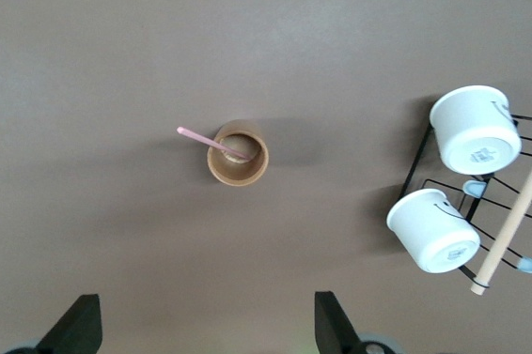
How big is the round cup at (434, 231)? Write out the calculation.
Actual span: about 11.5 cm
Endpoints: (407, 196), (460, 266)
Span in the image = sqrt((460 - 407)^2 + (266 - 196)^2) = 88 px
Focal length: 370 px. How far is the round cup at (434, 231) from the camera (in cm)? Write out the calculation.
Distance = focal length * actual span / span in the image = 370 * 11.5 / 88 = 48.4 cm
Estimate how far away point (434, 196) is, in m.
0.510
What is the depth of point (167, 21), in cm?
56.5
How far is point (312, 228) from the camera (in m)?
0.643
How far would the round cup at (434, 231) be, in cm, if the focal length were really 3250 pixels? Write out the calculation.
Distance = focal length * actual span / span in the image = 3250 * 11.5 / 88 = 424.7 cm
